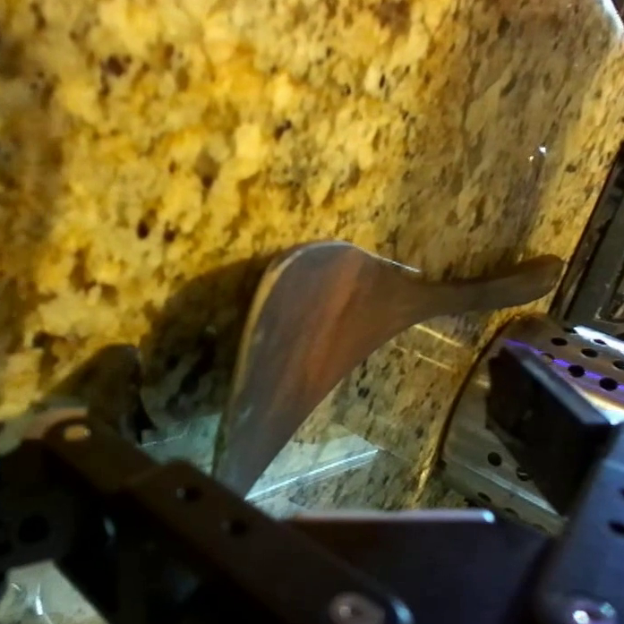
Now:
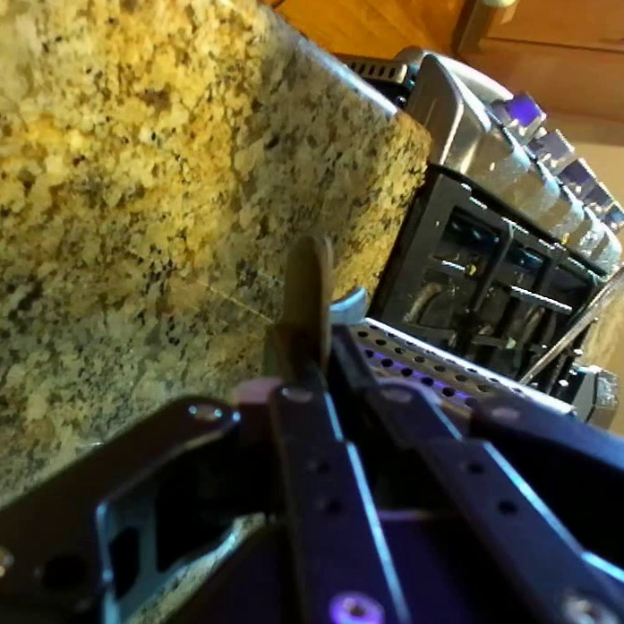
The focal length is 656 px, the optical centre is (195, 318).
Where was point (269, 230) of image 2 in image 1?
[484, 217]
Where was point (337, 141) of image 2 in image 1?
[571, 79]
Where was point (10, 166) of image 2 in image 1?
[183, 150]
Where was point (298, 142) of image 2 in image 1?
[534, 84]
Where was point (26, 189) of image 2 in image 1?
[204, 189]
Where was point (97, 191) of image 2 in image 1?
[301, 181]
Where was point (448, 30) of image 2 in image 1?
out of view
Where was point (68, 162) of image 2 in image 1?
[268, 135]
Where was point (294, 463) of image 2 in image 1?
on the gripper
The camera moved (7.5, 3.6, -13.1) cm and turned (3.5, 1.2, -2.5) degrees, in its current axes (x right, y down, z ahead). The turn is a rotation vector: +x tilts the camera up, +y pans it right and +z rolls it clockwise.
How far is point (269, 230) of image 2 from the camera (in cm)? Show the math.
Same point in image 1: (484, 217)
Lens distortion: small
Without the rotation = (484, 217) rotated by (-3.5, -1.2, 2.5) degrees = (469, 271)
Disparity in x = 469 - 269 = 200 px
Pixels from centre = 469 - 195 = 274 px
Depth = (focal length · move right - pixels from centre · move ahead) / disparity = (656 · 7.5 - 274 · (-13.1)) / 200 = (4920 - (-3589.4)) / 200 = 8509.4 / 200 = 42.5 cm
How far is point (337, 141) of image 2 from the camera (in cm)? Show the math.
Same point in image 1: (571, 79)
Lens distortion: small
Without the rotation = (571, 79) rotated by (-3.5, -1.2, 2.5) degrees = (555, 142)
Disparity in x = 555 - 337 = 218 px
Pixels from centre = 555 - 195 = 360 px
Depth = (focal length · move right - pixels from centre · move ahead) / disparity = (656 · 7.5 - 360 · (-13.1)) / 218 = (4920 - (-4716)) / 218 = 9636 / 218 = 44.2 cm
